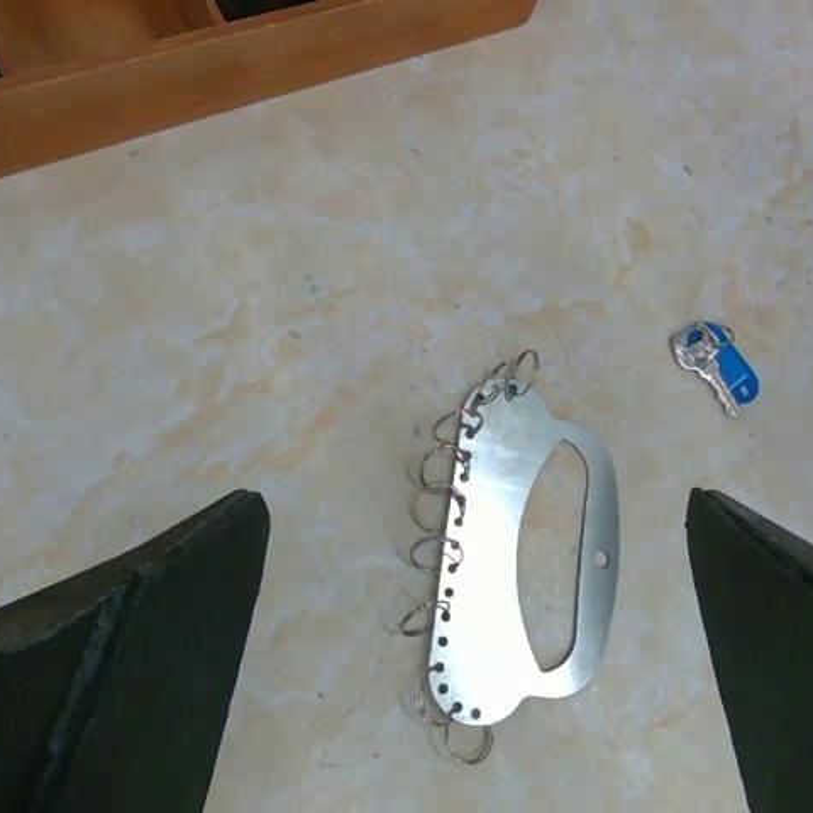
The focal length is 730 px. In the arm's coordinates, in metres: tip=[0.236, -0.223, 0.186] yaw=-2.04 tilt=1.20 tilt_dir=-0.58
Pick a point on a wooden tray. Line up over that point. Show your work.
Wooden tray: at (117, 66)
Where the gripper would land: (363, 573)
Error right in the picture: about -0.113 m
Error up in the picture: about 0.186 m
Picture right, in the arm's axes = (cos(yaw), sin(yaw)) = (cos(-2.04), sin(-2.04)) = (-0.452, -0.892)
Picture up, in the arm's axes = (-sin(yaw), cos(yaw)) = (0.892, -0.452)
Move = error right * picture right + error up * picture up = -0.113 * (-0.452, -0.892) + 0.186 * (0.892, -0.452) = (0.217, 0.017) m
Target = tip + move = (0.236, -0.223) + (0.217, 0.017) = (0.453, -0.206) m
Length of the move = sqrt(0.217^2 + 0.017^2) = 0.218 m
Lined up already (within 0.02 m)? 0.218 >= 0.02, so no
